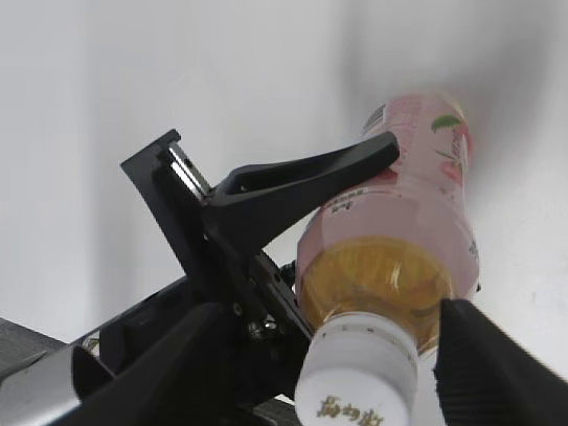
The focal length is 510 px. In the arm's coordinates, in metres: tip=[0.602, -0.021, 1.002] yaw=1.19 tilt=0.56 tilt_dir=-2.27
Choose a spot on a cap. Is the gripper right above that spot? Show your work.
Cap: pixel (357, 382)
Going straight down, the gripper lands at: (332, 340)
Gap right in the picture ≈ 0.012 m
Gap up in the picture ≈ -0.003 m
Picture right, in the arm's axes = (cos(yaw), sin(yaw)) = (cos(1.19), sin(1.19)) = (0.372, 0.928)
Picture up, in the arm's axes = (-sin(yaw), cos(yaw)) = (-0.928, 0.372)
Move = gap right × picture right + gap up × picture up = 0.012 × (0.372, 0.928) + (-0.003) × (-0.928, 0.372) = (0.007, 0.010) m
Goal = tip + move = (0.602, -0.021) + (0.007, 0.010) = (0.609, -0.011) m
Length of the move = √(0.007² + 0.010²) = 0.012 m
Lined up (within 0.02 m)? 0.012 < 0.02, so yes
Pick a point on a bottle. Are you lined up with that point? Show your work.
Bottle: pixel (387, 250)
Going straight down, the gripper lands at: (332, 340)
Gap right in the picture ≈ 0.004 m
Gap up in the picture ≈ 0.015 m
Picture right, in the arm's axes = (cos(yaw), sin(yaw)) = (cos(1.19), sin(1.19)) = (0.372, 0.928)
Picture up, in the arm's axes = (-sin(yaw), cos(yaw)) = (-0.928, 0.372)
Move = gap right × picture right + gap up × picture up = 0.004 × (0.372, 0.928) + 0.015 × (-0.928, 0.372) = (-0.012, 0.009) m
Goal = tip + move = (0.602, -0.021) + (-0.012, 0.009) = (0.590, -0.012) m
Length of the move = √((-0.012)² + 0.009²) = 0.015 m
Lined up (within 0.02 m)? 0.015 < 0.02, so yes
